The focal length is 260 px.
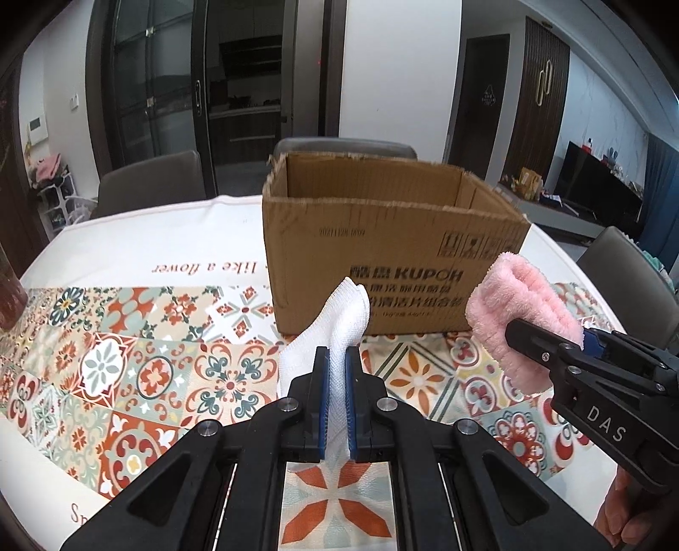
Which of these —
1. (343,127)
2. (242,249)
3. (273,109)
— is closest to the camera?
(242,249)

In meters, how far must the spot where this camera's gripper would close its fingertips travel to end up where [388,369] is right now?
0.130

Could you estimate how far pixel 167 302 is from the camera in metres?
0.288

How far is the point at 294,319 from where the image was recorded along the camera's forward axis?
0.800ft

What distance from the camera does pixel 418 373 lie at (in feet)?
0.784

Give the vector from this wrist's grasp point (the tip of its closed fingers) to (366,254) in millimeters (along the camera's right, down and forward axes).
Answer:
(22, -60, 64)

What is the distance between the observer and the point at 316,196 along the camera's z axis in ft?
0.989

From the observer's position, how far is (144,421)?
0.174 metres

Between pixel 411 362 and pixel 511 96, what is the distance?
9.130 ft

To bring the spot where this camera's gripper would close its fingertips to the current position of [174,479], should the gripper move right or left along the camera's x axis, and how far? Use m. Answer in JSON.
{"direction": "left", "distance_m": 0.042}

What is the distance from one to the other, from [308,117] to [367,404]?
1497 millimetres

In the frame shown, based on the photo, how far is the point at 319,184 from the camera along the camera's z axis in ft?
0.956

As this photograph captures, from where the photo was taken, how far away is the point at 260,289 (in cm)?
31.7

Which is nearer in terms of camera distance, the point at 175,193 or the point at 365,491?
the point at 365,491

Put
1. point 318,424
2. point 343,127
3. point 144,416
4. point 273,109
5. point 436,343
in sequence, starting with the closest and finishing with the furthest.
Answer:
1. point 318,424
2. point 144,416
3. point 436,343
4. point 343,127
5. point 273,109

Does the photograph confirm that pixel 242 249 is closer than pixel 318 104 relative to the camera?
Yes

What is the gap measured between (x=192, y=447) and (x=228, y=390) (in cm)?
18.2

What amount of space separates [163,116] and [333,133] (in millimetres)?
1007

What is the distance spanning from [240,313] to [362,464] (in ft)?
0.674

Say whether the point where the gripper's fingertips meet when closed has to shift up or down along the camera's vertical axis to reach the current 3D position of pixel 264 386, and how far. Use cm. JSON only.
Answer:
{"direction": "down", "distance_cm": 5.5}

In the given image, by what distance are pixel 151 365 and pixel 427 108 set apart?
1.446 metres

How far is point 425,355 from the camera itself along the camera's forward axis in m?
0.255

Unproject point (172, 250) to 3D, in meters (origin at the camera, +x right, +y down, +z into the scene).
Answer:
(-0.275, -0.064, 0.375)

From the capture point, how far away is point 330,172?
0.283 meters

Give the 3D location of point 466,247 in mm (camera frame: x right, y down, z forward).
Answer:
(105, -33, 192)

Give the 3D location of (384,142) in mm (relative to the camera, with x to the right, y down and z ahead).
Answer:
(120, -367, 577)
